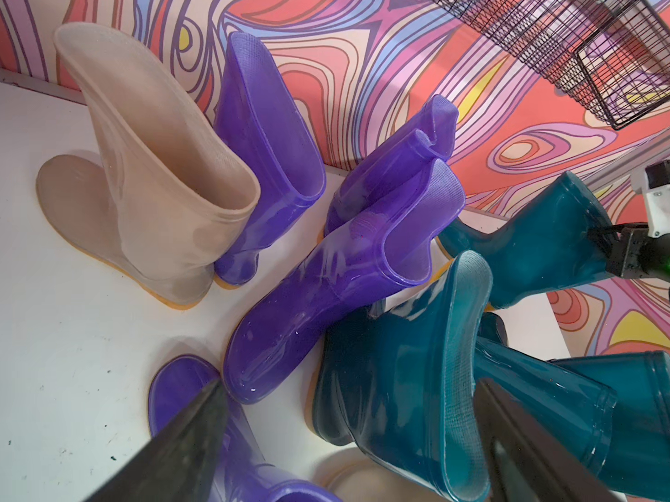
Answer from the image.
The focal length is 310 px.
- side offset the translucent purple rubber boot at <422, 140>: right: 3.2in
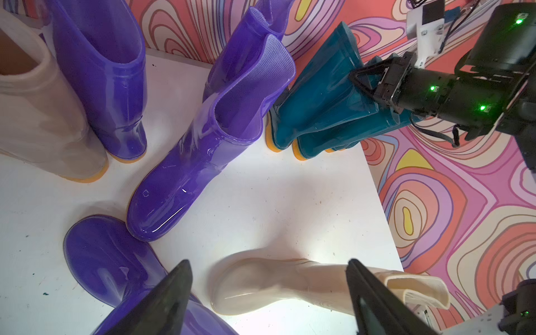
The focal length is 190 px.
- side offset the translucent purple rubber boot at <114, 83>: left: 5.0in
